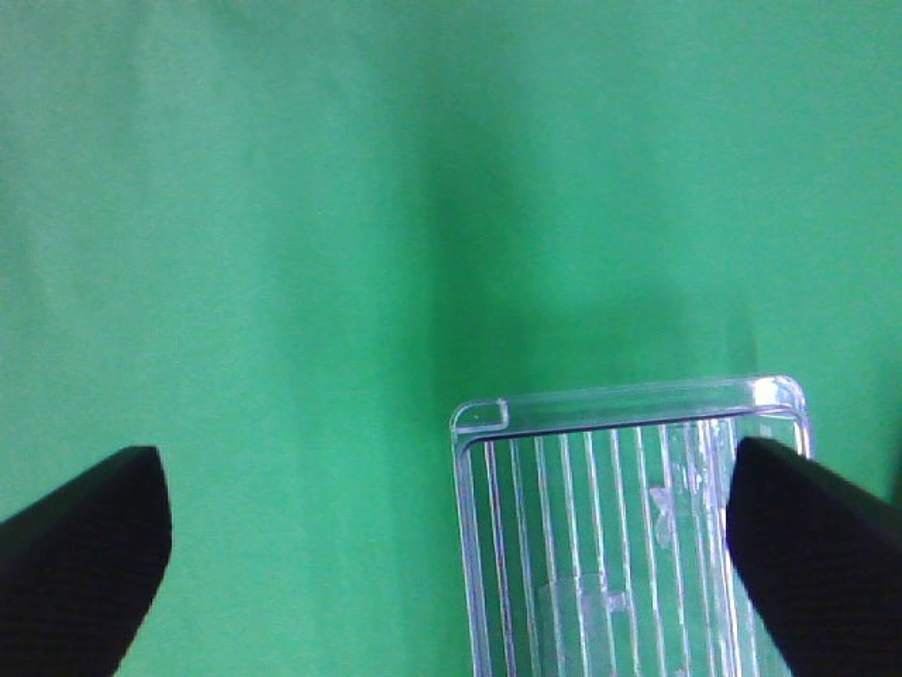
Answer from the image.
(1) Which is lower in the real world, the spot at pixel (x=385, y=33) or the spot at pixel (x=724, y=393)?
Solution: The spot at pixel (x=385, y=33).
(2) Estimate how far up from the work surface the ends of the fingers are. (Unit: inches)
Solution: Around 7.1 inches.
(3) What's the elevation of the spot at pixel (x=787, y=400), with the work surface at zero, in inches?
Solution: Around 1.9 inches.
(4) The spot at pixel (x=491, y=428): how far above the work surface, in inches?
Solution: Around 1.8 inches.
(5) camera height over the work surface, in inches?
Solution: Around 11.9 inches.
